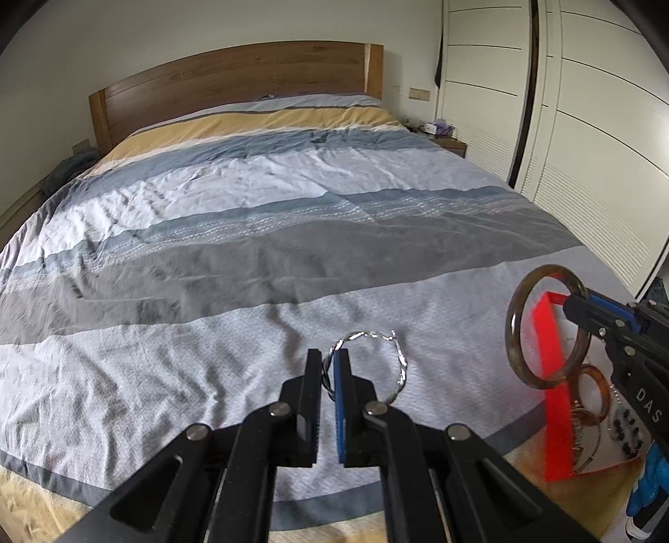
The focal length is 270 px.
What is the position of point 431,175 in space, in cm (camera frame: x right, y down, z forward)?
(24.0, -24.1, 60.6)

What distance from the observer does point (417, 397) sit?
19.2 centimetres

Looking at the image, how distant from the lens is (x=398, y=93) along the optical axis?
4.985ft

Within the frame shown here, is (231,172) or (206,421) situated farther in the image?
(231,172)

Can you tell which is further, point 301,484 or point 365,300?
point 365,300

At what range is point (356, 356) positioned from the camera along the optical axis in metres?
0.224

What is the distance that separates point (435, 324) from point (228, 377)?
198 mm

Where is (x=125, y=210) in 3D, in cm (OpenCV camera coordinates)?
(-47.9, -15.1, 47.0)

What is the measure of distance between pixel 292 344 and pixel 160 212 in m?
0.418

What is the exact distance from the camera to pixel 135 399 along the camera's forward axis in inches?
6.73

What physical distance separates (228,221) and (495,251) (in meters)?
0.413

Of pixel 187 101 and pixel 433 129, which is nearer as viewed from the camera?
pixel 187 101

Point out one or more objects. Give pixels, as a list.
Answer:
- twisted silver bangle [402, 363]
- red-rimmed box [554, 398]

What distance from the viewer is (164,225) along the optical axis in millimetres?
401

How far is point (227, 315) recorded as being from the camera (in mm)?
252

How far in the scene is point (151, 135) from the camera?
36.44 inches

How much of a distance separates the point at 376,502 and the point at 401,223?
36.1cm

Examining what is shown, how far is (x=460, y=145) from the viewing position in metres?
1.465
